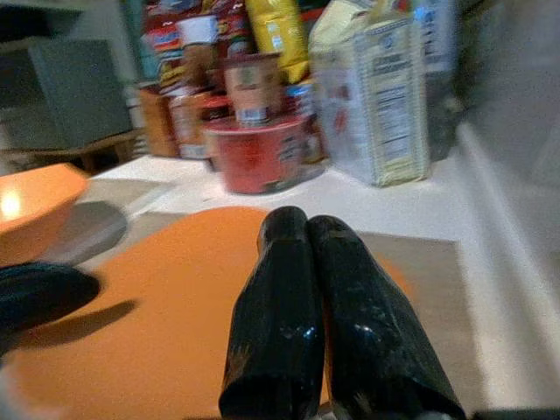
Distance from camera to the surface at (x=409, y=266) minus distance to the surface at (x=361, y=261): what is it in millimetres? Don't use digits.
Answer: One hundred ninety-six millimetres
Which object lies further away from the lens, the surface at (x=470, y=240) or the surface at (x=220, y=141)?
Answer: The surface at (x=220, y=141)
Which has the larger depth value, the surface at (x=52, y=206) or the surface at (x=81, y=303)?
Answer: The surface at (x=52, y=206)
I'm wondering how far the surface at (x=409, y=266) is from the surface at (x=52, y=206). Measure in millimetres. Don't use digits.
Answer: Two hundred eighty-seven millimetres
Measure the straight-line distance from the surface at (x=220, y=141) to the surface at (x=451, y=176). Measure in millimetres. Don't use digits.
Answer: Two hundred eighty-one millimetres
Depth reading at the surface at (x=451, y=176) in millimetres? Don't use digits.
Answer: Four hundred twenty-six millimetres
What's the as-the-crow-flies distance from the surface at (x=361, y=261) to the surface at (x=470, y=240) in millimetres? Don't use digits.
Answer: Two hundred fifty-eight millimetres
